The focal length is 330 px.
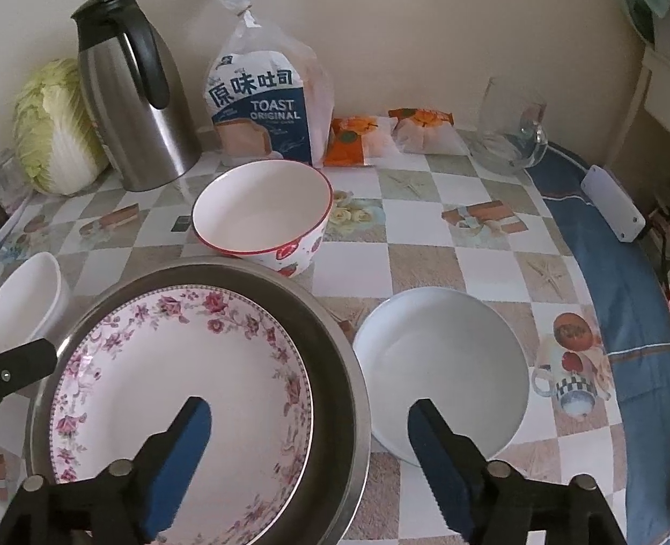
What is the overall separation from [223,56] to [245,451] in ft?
1.173

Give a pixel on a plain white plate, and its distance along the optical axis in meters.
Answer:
[446, 370], 0.207 meters

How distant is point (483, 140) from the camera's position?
39.7cm

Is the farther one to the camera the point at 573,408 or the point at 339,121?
the point at 339,121

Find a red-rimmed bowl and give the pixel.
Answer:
[263, 214]

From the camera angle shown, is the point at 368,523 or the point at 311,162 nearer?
the point at 368,523

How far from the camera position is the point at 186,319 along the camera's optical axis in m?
0.212

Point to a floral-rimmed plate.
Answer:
(172,407)

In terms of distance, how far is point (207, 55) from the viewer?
379mm

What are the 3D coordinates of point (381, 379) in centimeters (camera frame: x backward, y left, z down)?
(-20.2, -3.0, 6.8)

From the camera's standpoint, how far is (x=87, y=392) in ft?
0.565

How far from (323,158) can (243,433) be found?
306 mm

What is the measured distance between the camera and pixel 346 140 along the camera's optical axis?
363 millimetres

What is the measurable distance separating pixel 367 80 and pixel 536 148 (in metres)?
0.251

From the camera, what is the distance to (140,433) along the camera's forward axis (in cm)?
17.0

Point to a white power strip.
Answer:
[615, 209]

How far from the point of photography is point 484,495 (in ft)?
0.199

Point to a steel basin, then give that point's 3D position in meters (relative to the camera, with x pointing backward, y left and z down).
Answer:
[333,375], at (-0.168, 0.000, 0.054)

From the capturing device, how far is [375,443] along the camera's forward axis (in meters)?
0.197

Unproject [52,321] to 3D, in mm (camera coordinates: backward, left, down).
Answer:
(-194, 230, 33)

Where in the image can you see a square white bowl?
[24, 300]

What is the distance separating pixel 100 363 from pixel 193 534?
138mm

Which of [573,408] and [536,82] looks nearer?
[573,408]
